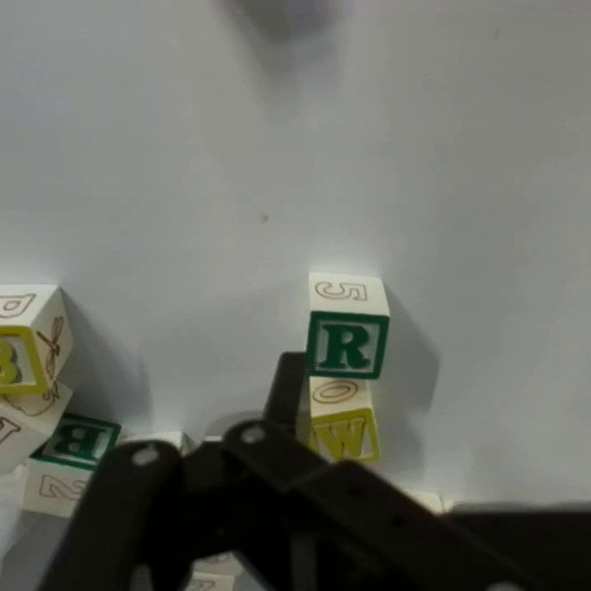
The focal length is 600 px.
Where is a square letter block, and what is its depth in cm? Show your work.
Position in the image: (7, 329)
Edges: (7, 285), (7, 393)
Span in pixels = 393 - 285 = 108 px
True span ≈ 4.0 cm
Distance from the camera = focal length × true span / span in pixels = 600 × 4.0 / 108 = 22.2 cm
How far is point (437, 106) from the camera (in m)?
0.212
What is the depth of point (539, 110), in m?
0.216
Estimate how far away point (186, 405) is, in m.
0.268
